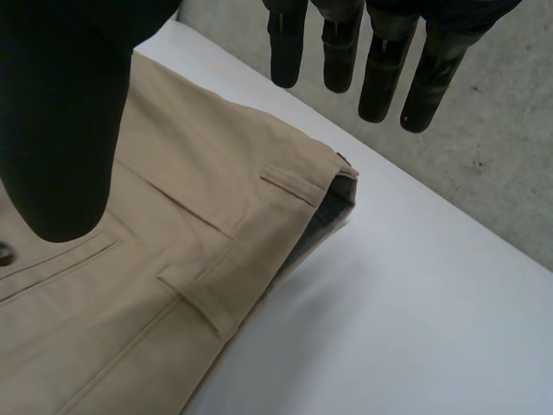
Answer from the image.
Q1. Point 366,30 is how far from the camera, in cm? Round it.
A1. 60 cm.

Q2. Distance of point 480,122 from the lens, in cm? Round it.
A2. The camera is 53 cm from point 480,122.

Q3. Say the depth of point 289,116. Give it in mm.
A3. Point 289,116 sits about 621 mm away.

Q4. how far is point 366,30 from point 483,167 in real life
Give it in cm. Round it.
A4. Straight line: 31 cm.

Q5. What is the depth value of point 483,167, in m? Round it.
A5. About 0.54 m from the camera.

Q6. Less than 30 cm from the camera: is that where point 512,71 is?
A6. no

